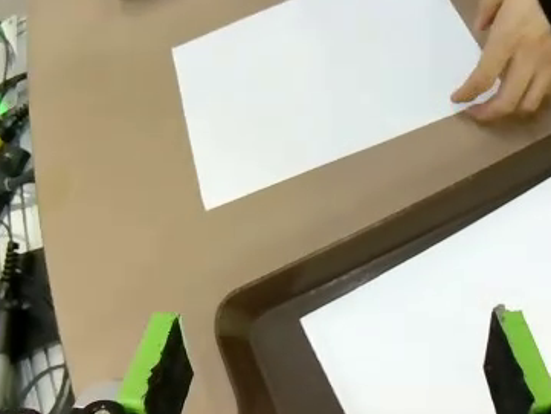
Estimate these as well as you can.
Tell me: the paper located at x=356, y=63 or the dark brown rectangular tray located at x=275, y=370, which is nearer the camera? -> dark brown rectangular tray
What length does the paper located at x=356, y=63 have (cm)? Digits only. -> 29.1
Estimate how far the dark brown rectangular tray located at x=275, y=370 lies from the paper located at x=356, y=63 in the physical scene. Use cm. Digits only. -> 29.3
